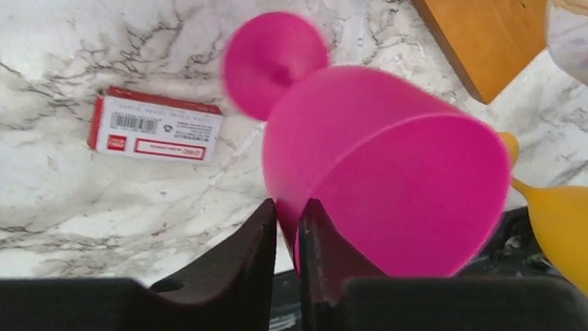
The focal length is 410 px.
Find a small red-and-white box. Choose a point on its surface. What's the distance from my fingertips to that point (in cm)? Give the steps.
Where the fingertips would meet: at (289, 207), depth ≈ 14.9 cm
Small red-and-white box: at (135, 124), depth ≈ 24.2 cm
Ahead = object depth − fingertip depth = 24.2 − 14.9 = 9.3 cm
Right of the fingertips ≈ -9.5 cm
Down from the fingertips ≈ -3.7 cm
Distance = √(ahead² + right² + down²) = √(9.3² + (-9.5)² + (-3.7)²) = 13.8 cm
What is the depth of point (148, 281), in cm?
31.9
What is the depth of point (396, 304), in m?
0.032
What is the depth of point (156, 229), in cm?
29.9
